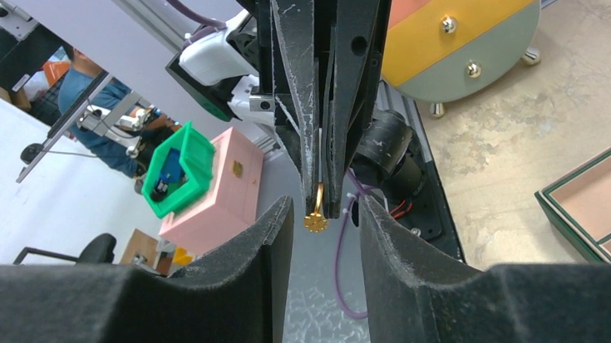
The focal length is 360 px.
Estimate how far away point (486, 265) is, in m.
0.41
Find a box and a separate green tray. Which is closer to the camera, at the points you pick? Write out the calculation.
Box: at (608, 204), depth ≈ 32.6 cm
Separate green tray: at (186, 141), depth ≈ 73.1 cm
Compare the depths: 32.6 < 73.1
Closer: box
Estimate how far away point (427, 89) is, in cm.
54.3
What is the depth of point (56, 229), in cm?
243.0
